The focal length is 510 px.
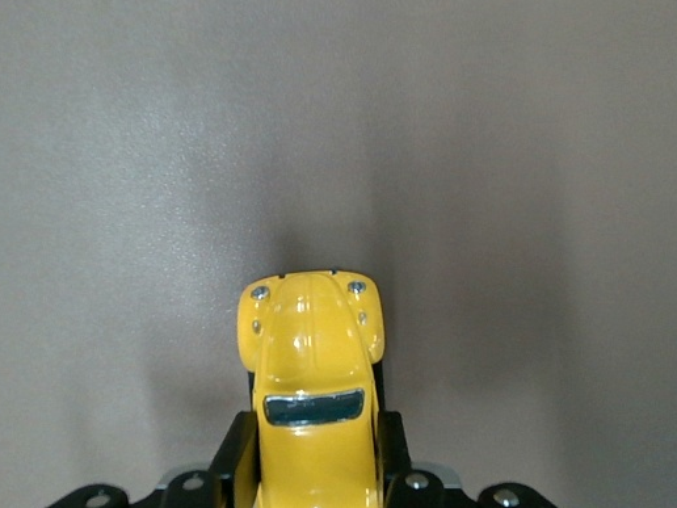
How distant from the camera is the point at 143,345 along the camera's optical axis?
0.18 metres

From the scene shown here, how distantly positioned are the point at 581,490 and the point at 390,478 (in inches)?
4.47

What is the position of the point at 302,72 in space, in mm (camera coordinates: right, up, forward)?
(-13, 63, 177)

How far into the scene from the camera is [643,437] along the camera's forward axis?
194 millimetres

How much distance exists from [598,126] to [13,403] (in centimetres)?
23.0

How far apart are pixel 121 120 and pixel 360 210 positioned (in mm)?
87

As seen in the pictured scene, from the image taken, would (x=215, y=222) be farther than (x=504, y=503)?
Yes

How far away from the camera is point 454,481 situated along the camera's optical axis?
16.9 centimetres

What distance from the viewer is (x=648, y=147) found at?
0.615ft

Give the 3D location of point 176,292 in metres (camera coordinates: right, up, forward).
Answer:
(-0.056, -0.013, 0.177)

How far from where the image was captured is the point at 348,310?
15.6 centimetres

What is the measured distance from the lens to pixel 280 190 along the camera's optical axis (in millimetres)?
178

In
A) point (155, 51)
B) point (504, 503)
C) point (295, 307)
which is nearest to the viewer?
point (504, 503)

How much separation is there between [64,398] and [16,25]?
127mm

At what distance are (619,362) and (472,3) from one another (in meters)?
0.14

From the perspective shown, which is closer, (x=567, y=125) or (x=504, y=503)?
(x=504, y=503)

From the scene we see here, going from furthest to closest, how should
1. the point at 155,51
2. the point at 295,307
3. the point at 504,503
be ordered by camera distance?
the point at 155,51 → the point at 295,307 → the point at 504,503

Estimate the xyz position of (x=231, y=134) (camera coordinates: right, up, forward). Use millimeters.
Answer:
(-37, 41, 176)

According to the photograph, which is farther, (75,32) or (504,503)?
(75,32)

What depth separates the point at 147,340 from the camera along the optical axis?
178 mm

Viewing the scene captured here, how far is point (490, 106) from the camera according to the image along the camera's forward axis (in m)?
0.18

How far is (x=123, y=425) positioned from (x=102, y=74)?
121 mm

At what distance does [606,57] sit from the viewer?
184mm
